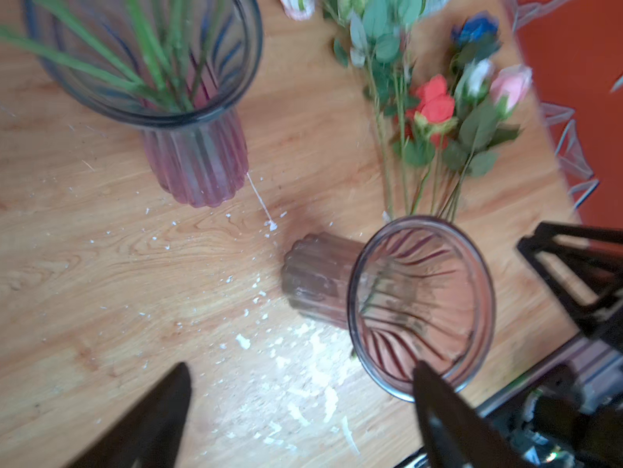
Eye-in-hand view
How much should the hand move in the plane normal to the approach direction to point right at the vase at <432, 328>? 9.2cm right, 5.1cm down.
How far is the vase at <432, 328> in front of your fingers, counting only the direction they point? 6.7cm.
